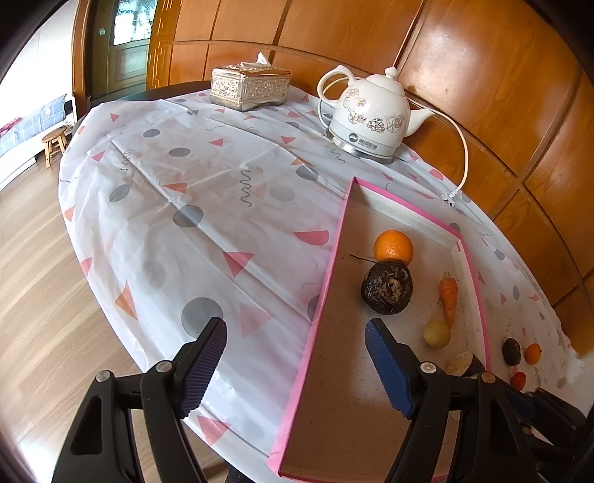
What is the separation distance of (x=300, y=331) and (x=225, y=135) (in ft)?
1.028

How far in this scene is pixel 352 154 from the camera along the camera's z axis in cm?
38.7

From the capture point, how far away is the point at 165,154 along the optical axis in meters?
0.248

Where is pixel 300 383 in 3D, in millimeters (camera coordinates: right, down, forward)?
(3, 67, 109)

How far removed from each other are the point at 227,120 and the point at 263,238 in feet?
0.967

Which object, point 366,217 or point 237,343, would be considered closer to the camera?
point 237,343

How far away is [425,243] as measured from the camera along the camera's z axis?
264 millimetres

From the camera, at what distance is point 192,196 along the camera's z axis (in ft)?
0.686

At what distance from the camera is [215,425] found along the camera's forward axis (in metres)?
0.119

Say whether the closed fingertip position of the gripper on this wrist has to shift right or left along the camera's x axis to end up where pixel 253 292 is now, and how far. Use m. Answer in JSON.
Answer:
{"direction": "left", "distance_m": 0.030}

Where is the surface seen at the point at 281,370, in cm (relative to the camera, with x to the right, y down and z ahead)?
(-0.9, 7.3, 13.7)

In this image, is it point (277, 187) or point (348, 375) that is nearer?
point (348, 375)

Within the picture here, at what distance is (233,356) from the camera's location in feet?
0.443

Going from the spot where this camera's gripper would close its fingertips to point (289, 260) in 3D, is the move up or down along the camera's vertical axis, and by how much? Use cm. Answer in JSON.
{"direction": "up", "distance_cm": 3.3}

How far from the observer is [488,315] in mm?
227

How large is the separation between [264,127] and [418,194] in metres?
0.284

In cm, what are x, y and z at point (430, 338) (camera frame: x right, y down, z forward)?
(11.6, 6.8, 16.3)

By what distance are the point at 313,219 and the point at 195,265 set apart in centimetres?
12.9

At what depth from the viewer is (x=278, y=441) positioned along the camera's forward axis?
0.305 ft

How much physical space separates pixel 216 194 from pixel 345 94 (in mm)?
316

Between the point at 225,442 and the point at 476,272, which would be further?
the point at 476,272

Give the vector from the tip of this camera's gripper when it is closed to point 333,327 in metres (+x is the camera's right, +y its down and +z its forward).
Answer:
(0.029, 0.016, 0.032)

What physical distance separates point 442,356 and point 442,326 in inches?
1.43

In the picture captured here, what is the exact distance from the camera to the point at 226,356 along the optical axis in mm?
134

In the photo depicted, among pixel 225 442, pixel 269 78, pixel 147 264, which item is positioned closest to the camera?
pixel 225 442

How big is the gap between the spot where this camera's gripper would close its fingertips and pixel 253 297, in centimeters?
4.4

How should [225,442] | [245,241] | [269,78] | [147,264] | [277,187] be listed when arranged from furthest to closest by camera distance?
[269,78]
[277,187]
[245,241]
[147,264]
[225,442]
